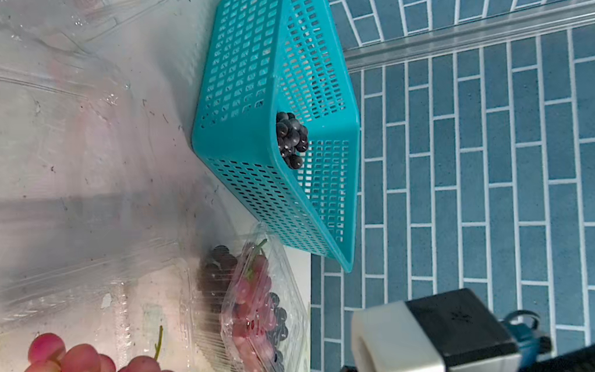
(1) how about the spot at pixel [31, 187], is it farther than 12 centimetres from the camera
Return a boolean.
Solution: true
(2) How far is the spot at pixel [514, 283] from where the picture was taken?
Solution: Roughly 73.1 centimetres from the viewpoint.
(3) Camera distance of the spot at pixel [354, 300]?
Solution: Somewhere near 80.0 centimetres.
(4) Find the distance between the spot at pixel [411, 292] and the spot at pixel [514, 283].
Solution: Looks like 15.9 centimetres.
